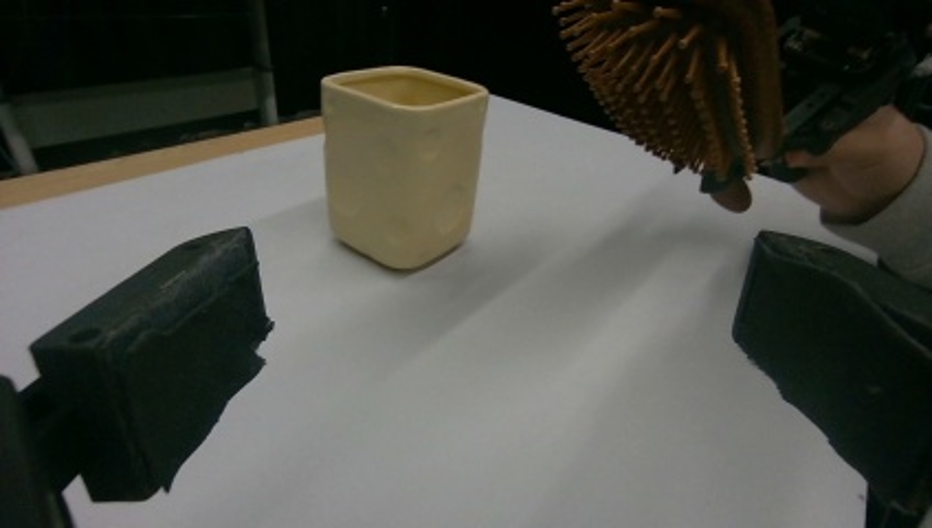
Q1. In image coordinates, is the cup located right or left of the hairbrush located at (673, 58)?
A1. left

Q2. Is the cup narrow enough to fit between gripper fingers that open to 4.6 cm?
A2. No.

